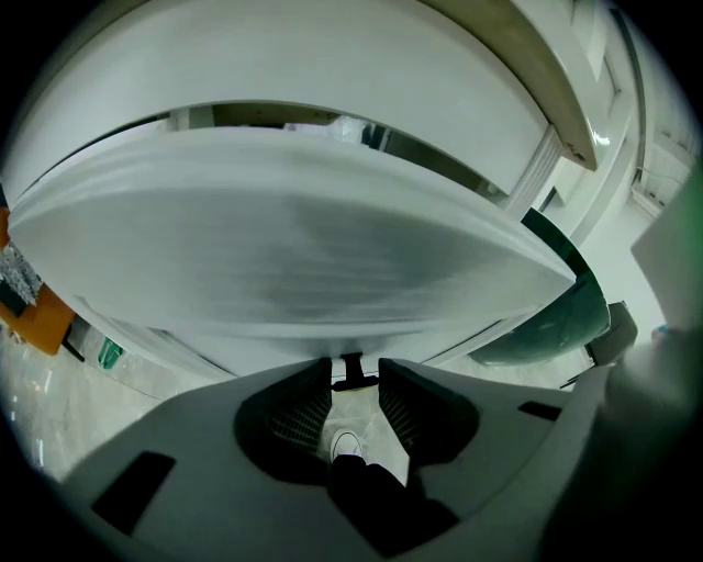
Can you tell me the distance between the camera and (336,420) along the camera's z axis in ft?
1.314

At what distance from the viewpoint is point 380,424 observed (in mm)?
426

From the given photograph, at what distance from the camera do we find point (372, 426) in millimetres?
417
